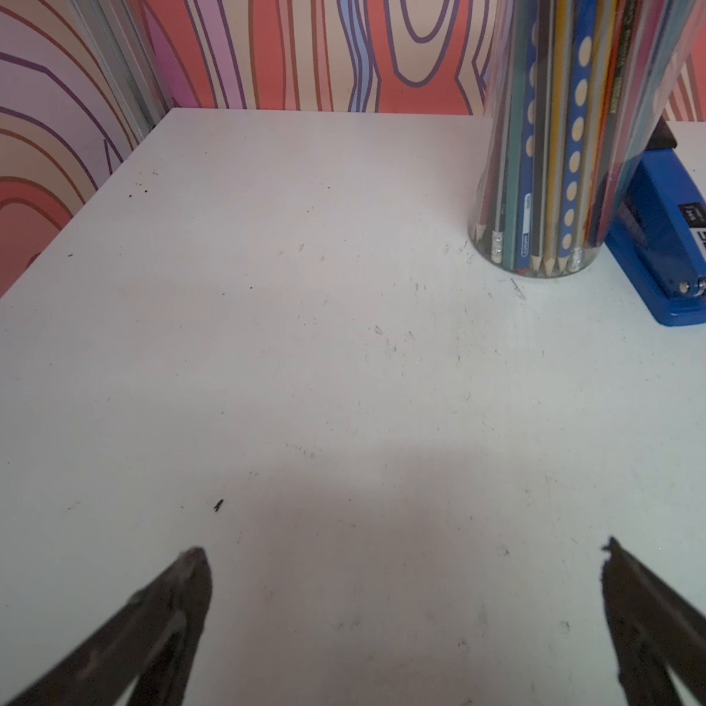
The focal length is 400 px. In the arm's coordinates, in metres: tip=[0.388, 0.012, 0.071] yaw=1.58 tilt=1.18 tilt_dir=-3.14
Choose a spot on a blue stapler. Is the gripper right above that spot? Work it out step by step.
Blue stapler: pixel (672, 245)
Where the gripper would land: (400, 616)
Offset right in the image ≈ 0.143 m
Offset up in the image ≈ 0.149 m
Image right, in the arm's axes = (cos(yaw), sin(yaw)) = (cos(1.58), sin(1.58)) = (-0.009, 1.000)
Image up, in the arm's axes = (-sin(yaw), cos(yaw)) = (-1.000, -0.009)
Move = offset right × image right + offset up × image up = 0.143 × (-0.009, 1.000) + 0.149 × (-1.000, -0.009) = (-0.150, 0.142) m
Target = tip + move = (0.388, 0.012) + (-0.150, 0.142) = (0.238, 0.154) m
Distance to move = √((-0.150)² + 0.142²) = 0.207 m
Lined up (within 0.02 m)? 0.207 ≥ 0.02, so no
